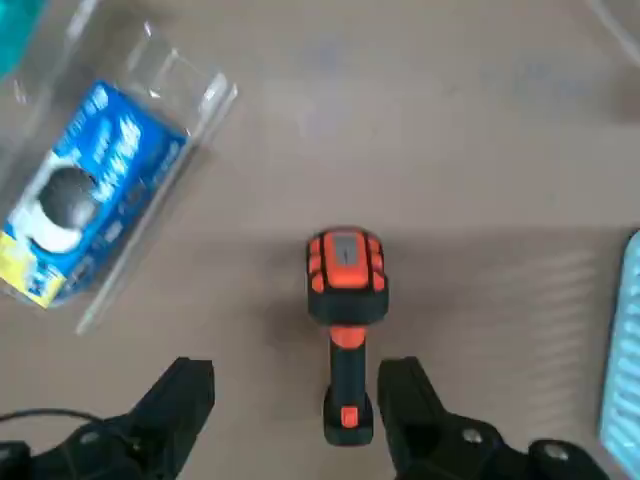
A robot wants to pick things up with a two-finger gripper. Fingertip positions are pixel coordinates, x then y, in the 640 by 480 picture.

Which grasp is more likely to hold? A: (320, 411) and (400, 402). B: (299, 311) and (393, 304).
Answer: B

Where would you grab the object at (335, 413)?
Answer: [[318, 340], [375, 339]]

